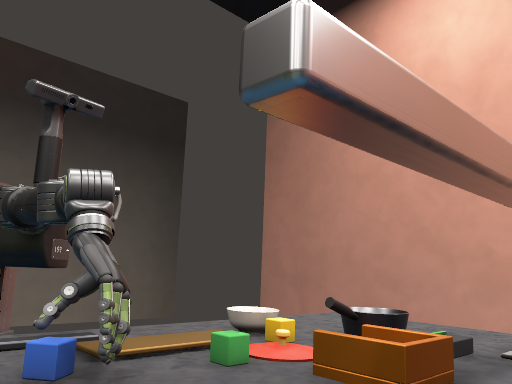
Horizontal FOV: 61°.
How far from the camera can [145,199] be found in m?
8.41

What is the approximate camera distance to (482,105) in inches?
138.92

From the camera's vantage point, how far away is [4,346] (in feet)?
2.19

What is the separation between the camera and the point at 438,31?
3903 mm

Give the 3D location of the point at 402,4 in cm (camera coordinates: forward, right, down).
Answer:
(421.6, 143.1, -183.2)

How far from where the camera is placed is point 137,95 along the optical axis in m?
8.50

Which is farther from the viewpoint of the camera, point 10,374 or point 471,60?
point 471,60

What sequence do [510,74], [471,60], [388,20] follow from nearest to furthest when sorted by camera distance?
1. [510,74]
2. [471,60]
3. [388,20]

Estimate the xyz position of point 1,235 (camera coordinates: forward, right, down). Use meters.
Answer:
(1.145, -0.675, 0.115)

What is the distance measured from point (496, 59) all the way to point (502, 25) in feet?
0.93

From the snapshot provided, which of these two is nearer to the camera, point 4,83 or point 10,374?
point 10,374

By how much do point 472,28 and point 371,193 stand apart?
165.8 centimetres

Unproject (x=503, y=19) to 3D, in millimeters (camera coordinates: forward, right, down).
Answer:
(3510, 2013, -1403)

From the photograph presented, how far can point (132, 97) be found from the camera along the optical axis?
8.42 metres

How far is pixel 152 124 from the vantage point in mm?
8678

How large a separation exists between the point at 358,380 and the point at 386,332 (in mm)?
137

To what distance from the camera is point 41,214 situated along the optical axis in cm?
87.1

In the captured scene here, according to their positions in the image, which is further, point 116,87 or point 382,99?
point 116,87

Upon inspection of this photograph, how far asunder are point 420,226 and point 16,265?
3326 mm

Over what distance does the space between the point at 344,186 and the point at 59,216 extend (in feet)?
12.36

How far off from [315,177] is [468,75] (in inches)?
69.07

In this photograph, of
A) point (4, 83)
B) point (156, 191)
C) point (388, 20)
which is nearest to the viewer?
point (388, 20)

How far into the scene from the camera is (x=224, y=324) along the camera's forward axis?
1084 millimetres
